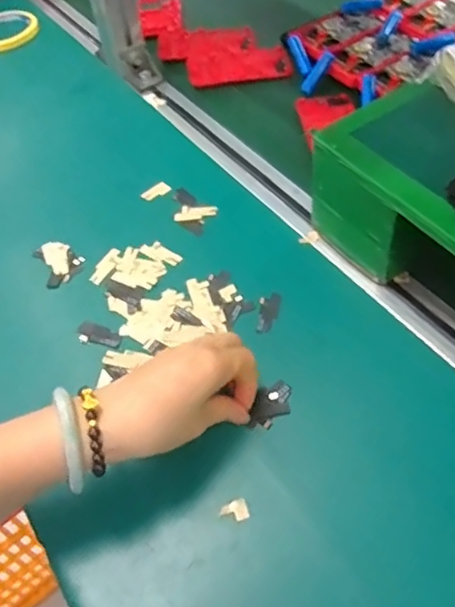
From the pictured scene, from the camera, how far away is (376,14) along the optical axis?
703 mm

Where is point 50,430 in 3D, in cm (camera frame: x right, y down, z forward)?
(-9.9, 7.1, 33.6)

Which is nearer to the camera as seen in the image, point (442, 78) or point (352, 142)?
point (352, 142)

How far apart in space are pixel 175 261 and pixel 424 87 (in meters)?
0.26

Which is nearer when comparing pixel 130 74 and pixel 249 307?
pixel 249 307

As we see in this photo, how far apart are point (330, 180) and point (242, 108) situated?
11.52 inches

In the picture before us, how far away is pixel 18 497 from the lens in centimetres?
34.5

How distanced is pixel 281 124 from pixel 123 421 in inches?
18.74

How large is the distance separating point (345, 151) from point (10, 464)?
0.30 metres

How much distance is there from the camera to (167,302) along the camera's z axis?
0.49 meters

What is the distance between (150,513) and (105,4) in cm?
52.3

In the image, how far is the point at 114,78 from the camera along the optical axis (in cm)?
68.9

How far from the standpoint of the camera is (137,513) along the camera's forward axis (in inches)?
17.07

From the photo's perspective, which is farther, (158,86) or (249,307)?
(158,86)

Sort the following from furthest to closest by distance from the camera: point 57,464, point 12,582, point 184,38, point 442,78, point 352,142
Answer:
point 12,582 > point 184,38 > point 442,78 > point 352,142 > point 57,464

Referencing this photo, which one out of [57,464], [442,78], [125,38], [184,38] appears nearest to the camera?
[57,464]

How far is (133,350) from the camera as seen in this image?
0.47 metres

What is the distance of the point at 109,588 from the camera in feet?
1.40

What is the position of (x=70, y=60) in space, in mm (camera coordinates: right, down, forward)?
(-196, -303, 711)

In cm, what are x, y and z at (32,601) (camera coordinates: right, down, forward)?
(-32.9, 50.0, 102.7)

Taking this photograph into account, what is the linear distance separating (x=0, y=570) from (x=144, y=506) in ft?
1.94

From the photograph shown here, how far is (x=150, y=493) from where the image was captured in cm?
43.9

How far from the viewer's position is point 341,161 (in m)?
0.43
